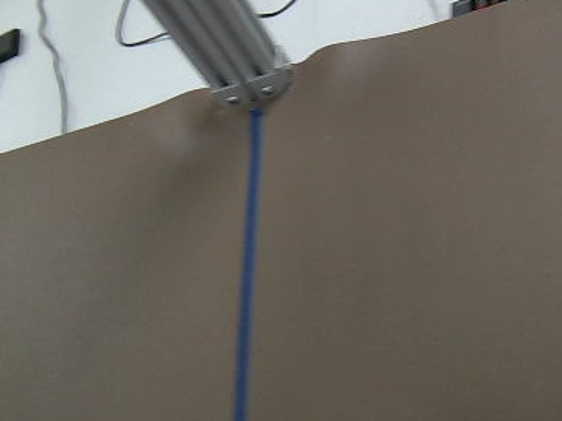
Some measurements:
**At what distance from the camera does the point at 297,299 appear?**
~48.7 cm.

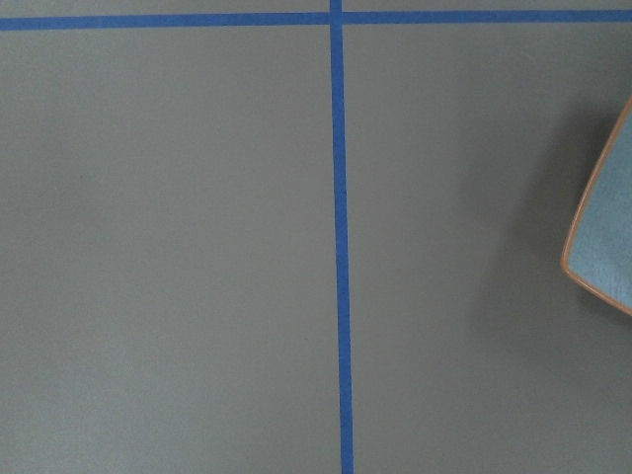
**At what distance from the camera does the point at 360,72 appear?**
~37.1 cm.

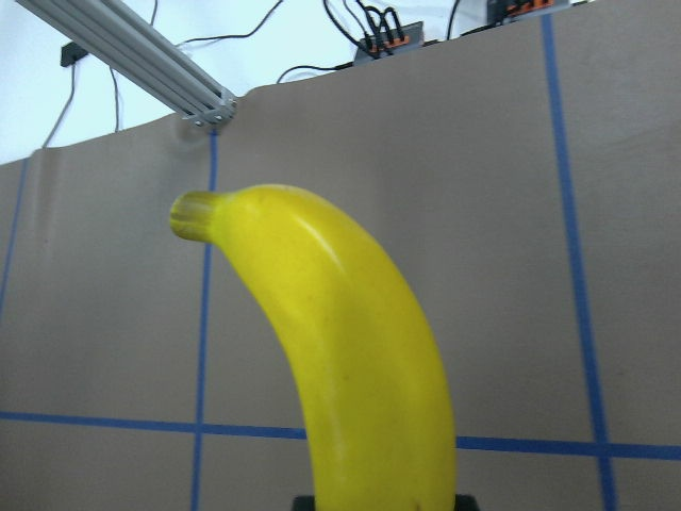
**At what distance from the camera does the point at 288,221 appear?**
~13.6 cm.

